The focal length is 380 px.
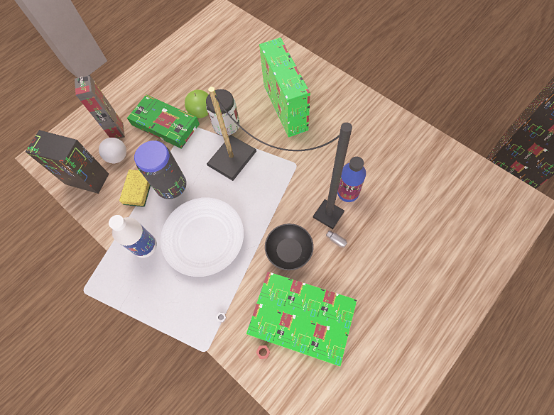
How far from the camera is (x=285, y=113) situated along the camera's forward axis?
95.6 centimetres

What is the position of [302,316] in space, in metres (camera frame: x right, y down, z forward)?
(0.056, 0.234, 0.829)

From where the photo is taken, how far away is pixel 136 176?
974mm

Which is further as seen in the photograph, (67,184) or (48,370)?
(48,370)

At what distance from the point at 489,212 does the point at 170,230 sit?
2.507 feet

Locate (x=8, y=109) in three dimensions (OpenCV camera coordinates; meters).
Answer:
(-1.499, -0.547, 2.156)

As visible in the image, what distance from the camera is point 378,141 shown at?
1.015 metres

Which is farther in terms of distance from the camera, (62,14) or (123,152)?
(62,14)

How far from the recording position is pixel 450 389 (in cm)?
150.4

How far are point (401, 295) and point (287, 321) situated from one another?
26.2 centimetres

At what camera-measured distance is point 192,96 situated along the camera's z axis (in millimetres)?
1016

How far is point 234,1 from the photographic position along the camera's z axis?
241.4 cm

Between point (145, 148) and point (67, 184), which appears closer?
point (145, 148)

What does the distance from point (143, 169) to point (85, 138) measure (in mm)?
343

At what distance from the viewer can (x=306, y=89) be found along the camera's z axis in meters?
0.902

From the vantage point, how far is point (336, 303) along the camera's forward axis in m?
0.836

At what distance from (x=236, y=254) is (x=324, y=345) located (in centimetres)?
27.5
